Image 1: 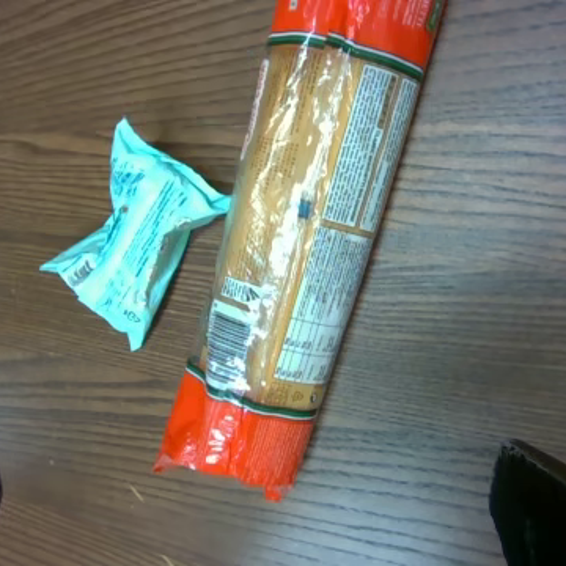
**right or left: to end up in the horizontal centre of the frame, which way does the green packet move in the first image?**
right

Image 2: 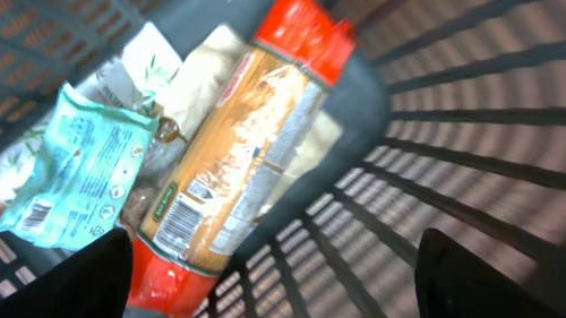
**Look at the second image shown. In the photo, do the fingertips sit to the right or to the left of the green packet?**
right

